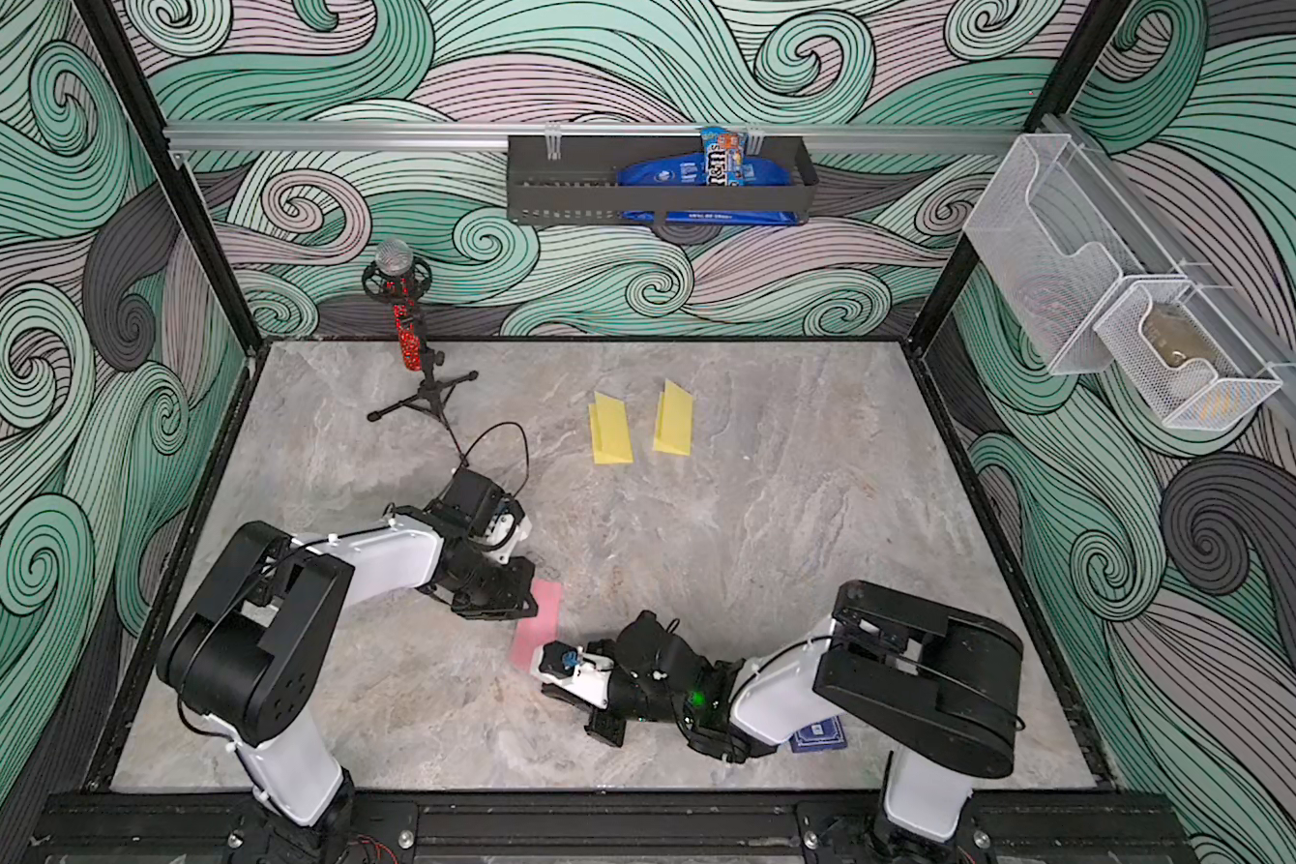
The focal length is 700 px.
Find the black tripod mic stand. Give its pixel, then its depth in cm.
(405, 279), 97.9 cm
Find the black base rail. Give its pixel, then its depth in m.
(59, 835), 0.760 m
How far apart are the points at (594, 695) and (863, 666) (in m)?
0.346
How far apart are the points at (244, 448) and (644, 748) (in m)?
0.725
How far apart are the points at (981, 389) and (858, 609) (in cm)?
76.1
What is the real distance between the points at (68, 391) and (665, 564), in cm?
76.9
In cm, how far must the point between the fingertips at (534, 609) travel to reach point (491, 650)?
7.5
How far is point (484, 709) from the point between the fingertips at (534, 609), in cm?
13.5
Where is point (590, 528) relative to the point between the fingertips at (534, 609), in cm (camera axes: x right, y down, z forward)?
7.7, -8.8, 8.8
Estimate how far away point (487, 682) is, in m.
0.859
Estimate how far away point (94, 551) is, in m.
0.857
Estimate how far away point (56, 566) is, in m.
0.794
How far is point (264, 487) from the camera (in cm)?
104.6
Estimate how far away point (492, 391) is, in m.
1.173
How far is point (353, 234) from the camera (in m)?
1.123
